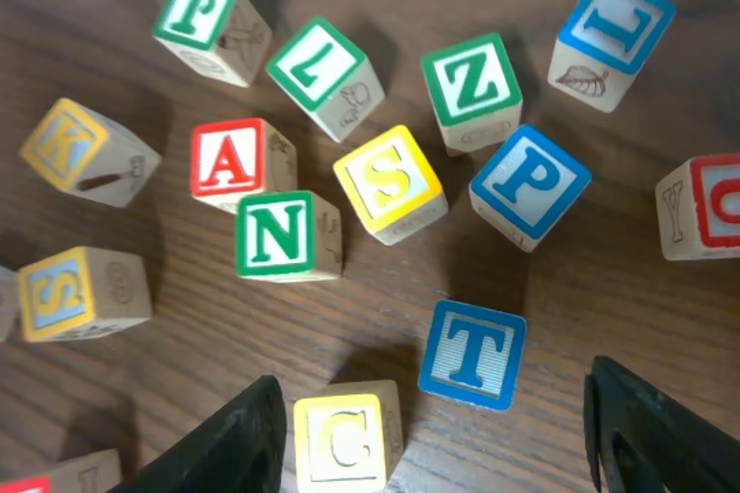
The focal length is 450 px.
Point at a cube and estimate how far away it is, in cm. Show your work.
Location: (387, 175)
Edge pixels: (366, 144), (417, 229)
Size in the image = sqrt((417 - 366)^2 + (229 - 144)^2) = 99 px
Physical size ≈ 3.6 cm
Depth = focal length * physical size / size in the image = 450 * 3.6 / 99 = 16.4 cm
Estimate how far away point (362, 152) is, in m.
0.158
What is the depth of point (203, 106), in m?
0.205
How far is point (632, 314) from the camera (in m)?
0.165
